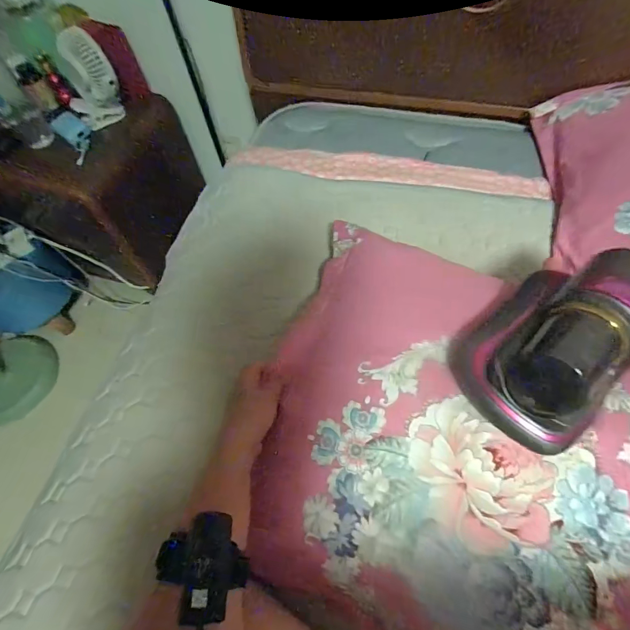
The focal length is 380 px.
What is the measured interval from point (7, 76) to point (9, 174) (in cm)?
26.2

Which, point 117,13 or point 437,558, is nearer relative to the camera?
point 437,558

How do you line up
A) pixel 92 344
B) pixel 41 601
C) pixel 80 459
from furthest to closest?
pixel 92 344 > pixel 80 459 > pixel 41 601

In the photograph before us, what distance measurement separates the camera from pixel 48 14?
848mm

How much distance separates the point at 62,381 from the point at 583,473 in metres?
1.42

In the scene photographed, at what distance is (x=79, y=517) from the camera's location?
0.45m

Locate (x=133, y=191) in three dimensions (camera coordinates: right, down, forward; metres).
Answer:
(-0.505, -0.345, 1.046)

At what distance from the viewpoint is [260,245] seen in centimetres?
71.3

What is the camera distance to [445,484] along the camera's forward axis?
1.187 feet

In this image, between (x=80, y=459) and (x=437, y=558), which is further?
(x=80, y=459)

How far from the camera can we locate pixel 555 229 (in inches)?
22.20

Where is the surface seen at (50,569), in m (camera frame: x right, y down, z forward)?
(-0.303, 0.292, 0.430)

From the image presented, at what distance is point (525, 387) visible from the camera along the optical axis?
1.116 ft

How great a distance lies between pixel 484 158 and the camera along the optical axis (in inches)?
27.87

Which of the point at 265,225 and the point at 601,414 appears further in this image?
the point at 265,225

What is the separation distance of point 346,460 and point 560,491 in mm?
197

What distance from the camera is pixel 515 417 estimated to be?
1.125ft

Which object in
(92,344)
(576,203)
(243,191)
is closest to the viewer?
(576,203)

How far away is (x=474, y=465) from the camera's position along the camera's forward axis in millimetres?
361

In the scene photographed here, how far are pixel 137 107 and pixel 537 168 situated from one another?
3.150ft

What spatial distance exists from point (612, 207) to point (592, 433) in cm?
34.2

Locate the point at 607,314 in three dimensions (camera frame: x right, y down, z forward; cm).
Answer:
(25.2, -0.1, 32.4)

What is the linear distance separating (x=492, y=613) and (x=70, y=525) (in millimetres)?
469
